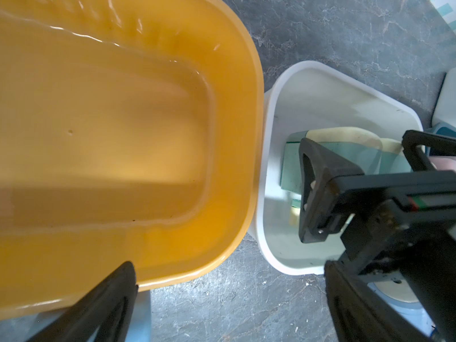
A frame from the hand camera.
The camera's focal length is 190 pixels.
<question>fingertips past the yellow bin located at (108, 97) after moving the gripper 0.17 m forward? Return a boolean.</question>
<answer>True</answer>
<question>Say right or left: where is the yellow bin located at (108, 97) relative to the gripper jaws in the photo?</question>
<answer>left</answer>
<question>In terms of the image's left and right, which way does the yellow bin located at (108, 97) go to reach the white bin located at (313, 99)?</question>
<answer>right</answer>
